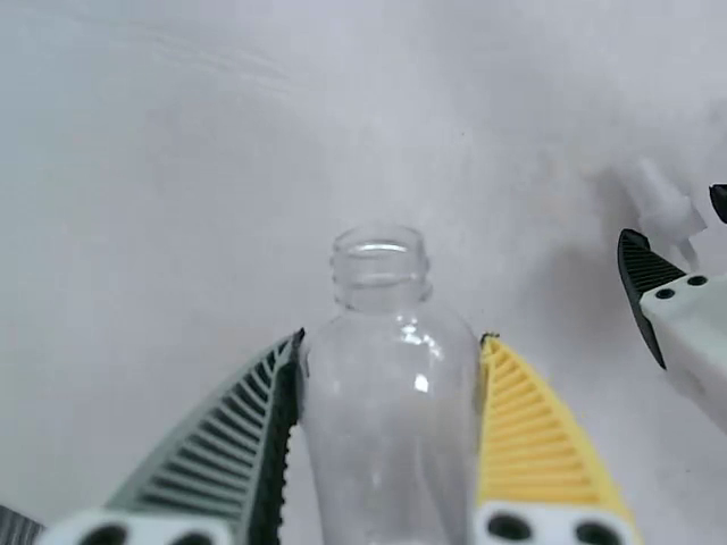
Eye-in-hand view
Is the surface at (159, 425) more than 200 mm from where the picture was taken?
yes
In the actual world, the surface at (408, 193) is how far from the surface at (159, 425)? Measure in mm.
189 mm
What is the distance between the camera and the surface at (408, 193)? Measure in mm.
267 mm
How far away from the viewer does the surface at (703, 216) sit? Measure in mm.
241 mm
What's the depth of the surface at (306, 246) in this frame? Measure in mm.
277 mm
